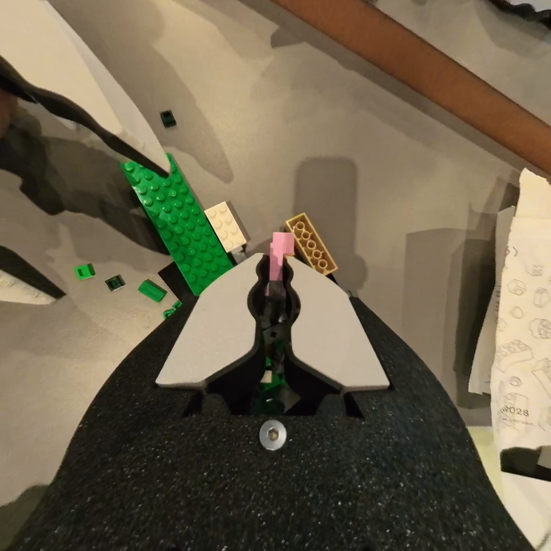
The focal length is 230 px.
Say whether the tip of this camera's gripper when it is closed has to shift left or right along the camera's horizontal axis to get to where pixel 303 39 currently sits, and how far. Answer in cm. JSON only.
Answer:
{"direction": "right", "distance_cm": 2.2}

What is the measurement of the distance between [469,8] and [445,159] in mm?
100

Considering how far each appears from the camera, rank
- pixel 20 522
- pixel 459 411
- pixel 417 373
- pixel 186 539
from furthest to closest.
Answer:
pixel 459 411 → pixel 20 522 → pixel 417 373 → pixel 186 539

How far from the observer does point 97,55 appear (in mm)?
153

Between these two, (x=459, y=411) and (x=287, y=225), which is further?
(x=459, y=411)

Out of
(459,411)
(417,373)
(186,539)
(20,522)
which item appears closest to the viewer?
(186,539)

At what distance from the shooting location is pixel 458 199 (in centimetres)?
20.7

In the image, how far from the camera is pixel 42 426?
14.9 centimetres

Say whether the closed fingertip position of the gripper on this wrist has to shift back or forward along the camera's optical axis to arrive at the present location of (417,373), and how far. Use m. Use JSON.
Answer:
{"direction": "back", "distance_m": 0.077}

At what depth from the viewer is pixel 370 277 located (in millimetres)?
192

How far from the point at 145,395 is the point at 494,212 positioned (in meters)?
0.297

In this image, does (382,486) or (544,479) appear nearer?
(382,486)

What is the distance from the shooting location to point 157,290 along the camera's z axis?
6.23 inches

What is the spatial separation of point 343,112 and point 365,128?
0.022 metres

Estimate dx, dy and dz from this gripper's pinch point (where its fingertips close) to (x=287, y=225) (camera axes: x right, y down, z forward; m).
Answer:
(0.009, -0.027, 0.023)

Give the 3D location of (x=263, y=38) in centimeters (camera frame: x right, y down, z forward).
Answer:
(-0.9, -17.7, 17.3)

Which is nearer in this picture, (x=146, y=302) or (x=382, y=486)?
(x=382, y=486)

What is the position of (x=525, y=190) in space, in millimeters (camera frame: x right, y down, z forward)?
(216, -73, 200)

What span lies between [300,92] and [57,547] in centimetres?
23.9

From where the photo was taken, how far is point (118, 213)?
0.513 ft

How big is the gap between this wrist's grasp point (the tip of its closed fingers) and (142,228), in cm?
9.6

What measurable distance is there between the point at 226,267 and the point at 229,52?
0.157 meters

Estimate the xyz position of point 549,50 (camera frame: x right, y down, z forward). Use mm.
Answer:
(220, -181, 185)

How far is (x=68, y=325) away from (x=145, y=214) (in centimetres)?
8.8

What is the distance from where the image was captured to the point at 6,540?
0.146 meters

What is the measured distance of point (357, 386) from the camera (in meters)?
0.063

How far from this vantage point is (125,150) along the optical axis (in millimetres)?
89
